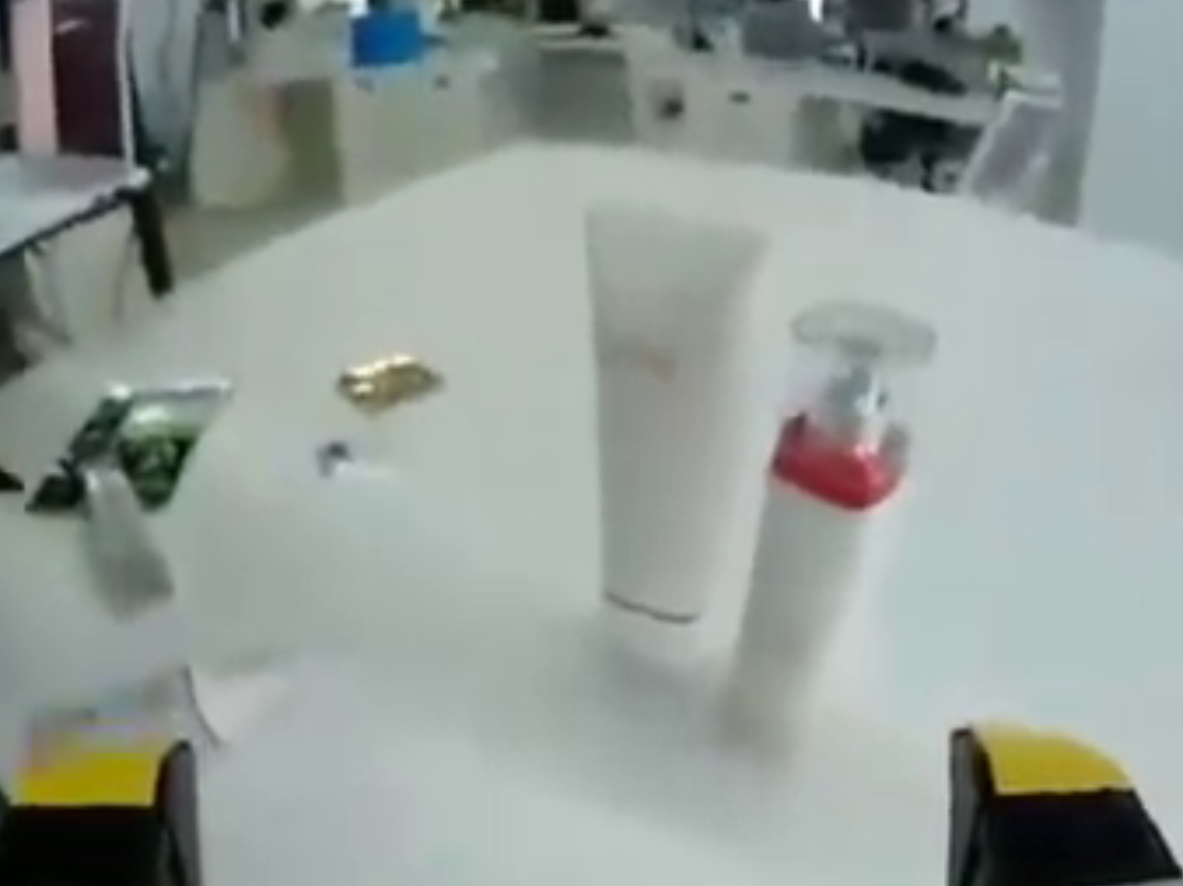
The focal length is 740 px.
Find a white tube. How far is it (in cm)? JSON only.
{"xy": [673, 278], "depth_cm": 22.2}
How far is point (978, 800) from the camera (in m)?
0.07
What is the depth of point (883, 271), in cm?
71.5
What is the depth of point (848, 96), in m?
2.22
